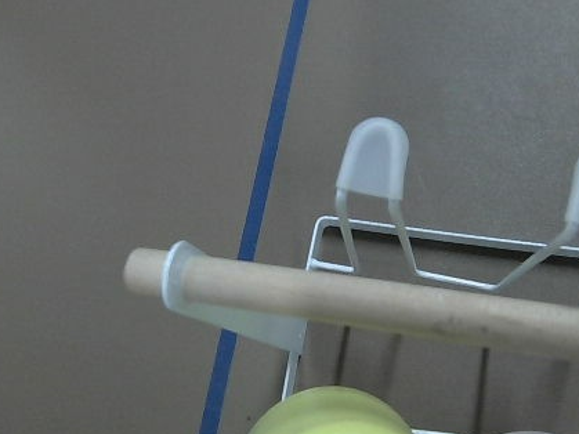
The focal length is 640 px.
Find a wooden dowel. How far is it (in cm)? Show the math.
Pixel: (570, 332)
Endpoints: (477, 344), (484, 295)
Apparent span = sqrt((484 - 477)^2 + (344 - 295)^2) = 49 px
True span: about 1.3 cm
Depth = focal length * true span / apparent span = 640 * 1.3 / 49 = 17.0 cm
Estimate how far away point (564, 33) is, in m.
0.365
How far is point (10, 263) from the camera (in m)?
0.389
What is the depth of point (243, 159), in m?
0.380
